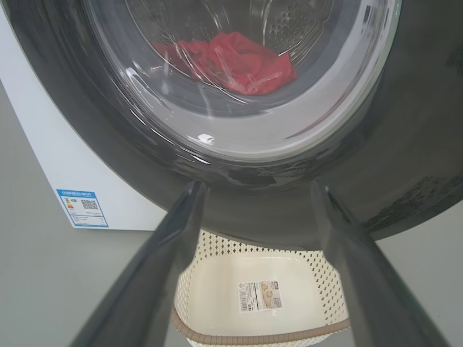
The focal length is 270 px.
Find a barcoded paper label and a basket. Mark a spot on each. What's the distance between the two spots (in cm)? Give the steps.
Barcoded paper label: pixel (259, 292), depth: about 52.5 cm
Basket: pixel (239, 276), depth: about 54.7 cm
Gap across the image: about 4.7 cm
Depth gap = 54.7 - 52.5 = 2.2 cm
Straight-line distance = sqrt(gap across the image^2 + depth gap^2) = sqrt(4.7^2 + 2.2^2) = 5.2 cm
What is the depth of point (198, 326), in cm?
46.7
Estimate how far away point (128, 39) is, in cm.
35.5
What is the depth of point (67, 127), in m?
0.398
